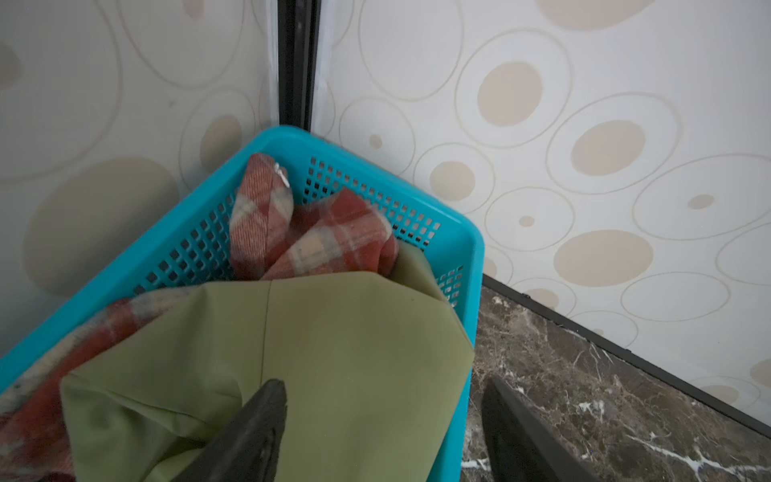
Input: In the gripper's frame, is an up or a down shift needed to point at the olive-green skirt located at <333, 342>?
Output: Down.
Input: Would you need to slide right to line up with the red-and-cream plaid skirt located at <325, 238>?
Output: No.
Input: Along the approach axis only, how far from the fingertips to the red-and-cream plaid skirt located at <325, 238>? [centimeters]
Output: 15.3 centimetres.
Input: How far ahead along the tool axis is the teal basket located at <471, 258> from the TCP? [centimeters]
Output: 18.0 centimetres.
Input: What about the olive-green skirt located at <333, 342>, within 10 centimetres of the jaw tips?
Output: Yes.
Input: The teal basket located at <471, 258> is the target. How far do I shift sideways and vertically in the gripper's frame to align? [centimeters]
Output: Right: 9.5 centimetres, down: 5.3 centimetres.
